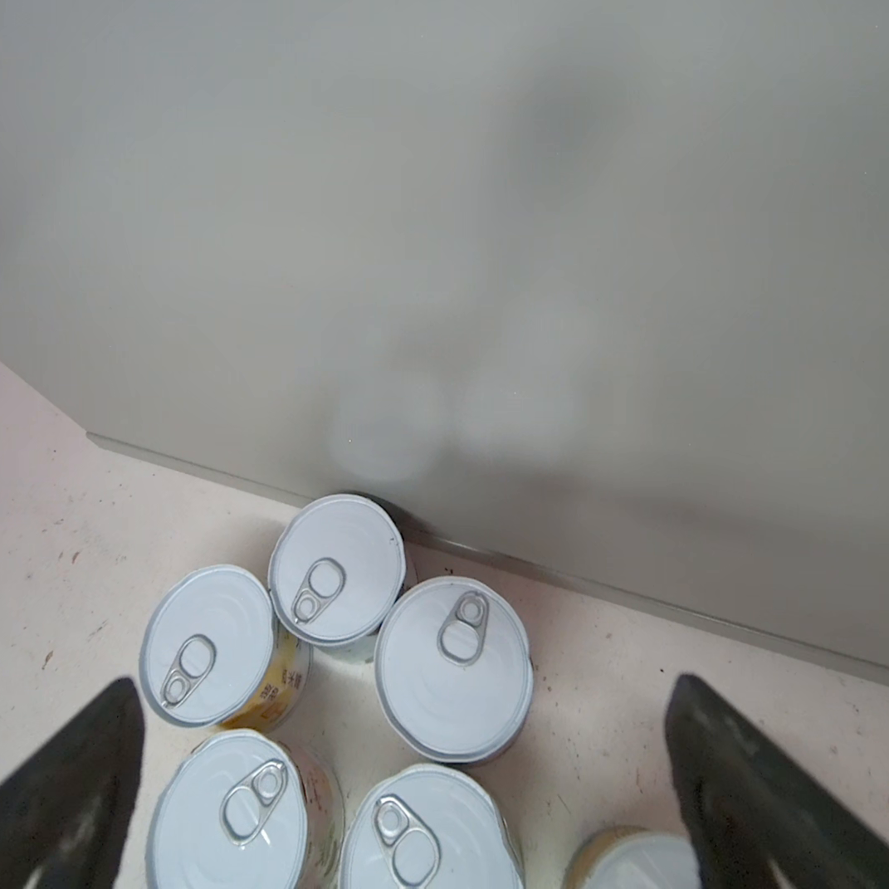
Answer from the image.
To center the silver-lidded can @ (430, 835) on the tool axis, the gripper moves 1.7 cm to the right and 17.1 cm down.
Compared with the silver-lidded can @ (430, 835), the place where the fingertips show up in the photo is higher.
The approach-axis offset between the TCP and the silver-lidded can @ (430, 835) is 6.6 cm.
